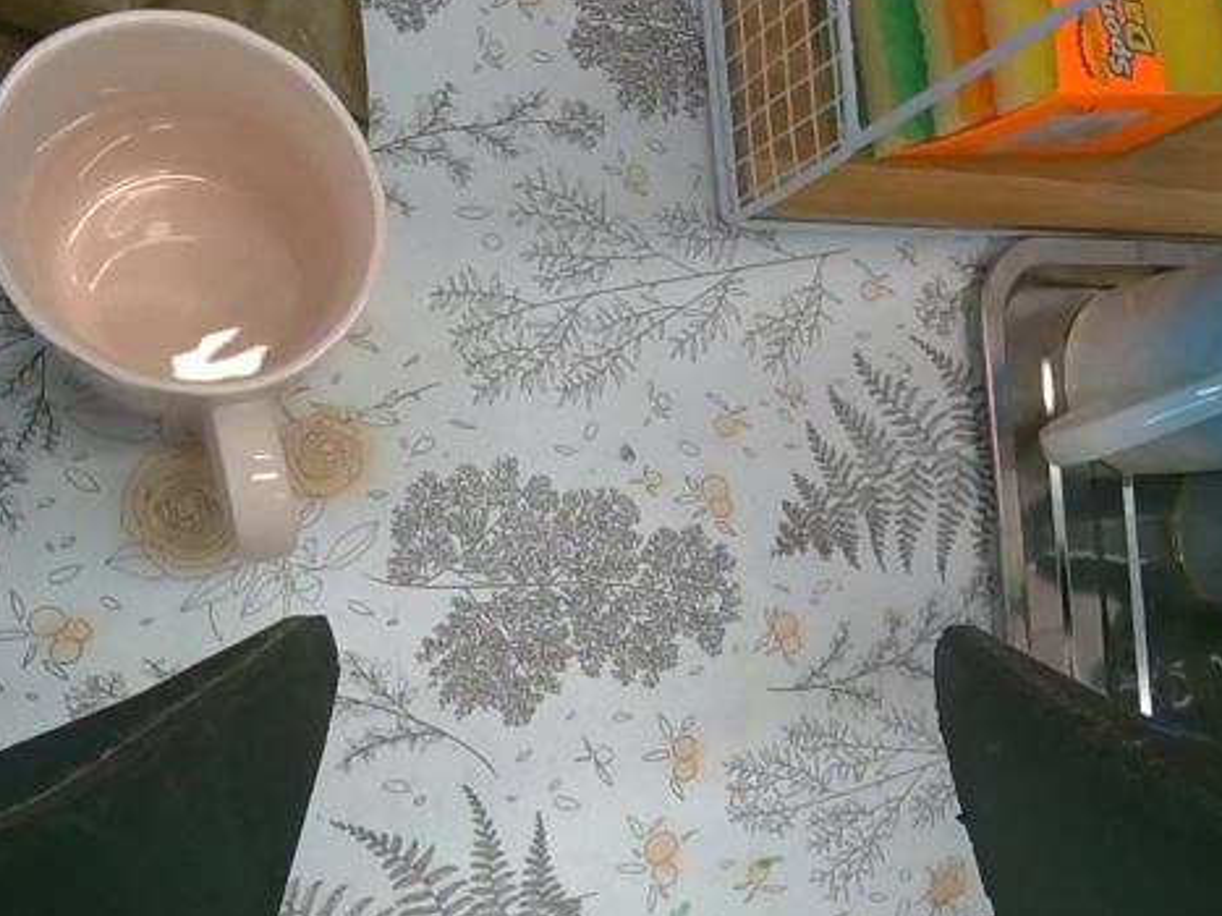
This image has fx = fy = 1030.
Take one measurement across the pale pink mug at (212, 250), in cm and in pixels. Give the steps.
Physical span ~ 8.5 cm
Endpoints: (85, 369), (353, 120)
Span in the image = sqrt((353 - 85)**2 + (369 - 120)**2) = 366 px
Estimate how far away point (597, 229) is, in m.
0.366
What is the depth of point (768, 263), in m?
0.394
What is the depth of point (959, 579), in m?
0.428
